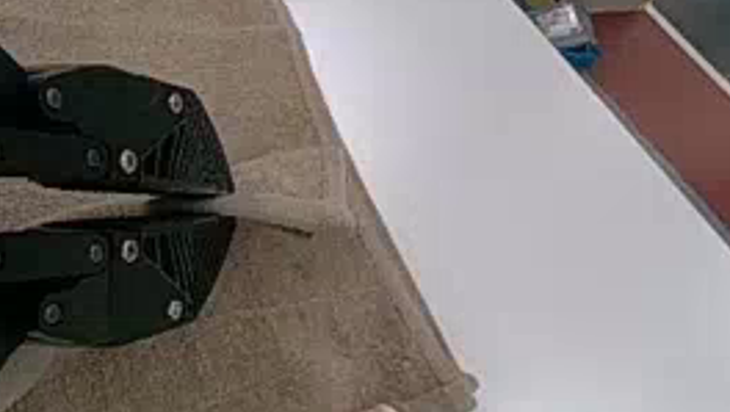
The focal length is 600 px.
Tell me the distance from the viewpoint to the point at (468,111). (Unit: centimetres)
39.7 centimetres.
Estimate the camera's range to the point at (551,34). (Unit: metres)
2.087 metres.
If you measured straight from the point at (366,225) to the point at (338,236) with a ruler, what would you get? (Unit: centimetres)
1.8 centimetres.
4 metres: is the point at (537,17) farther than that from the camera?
No.
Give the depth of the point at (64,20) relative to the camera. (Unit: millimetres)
311 millimetres.
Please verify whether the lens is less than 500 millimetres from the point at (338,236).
Yes.
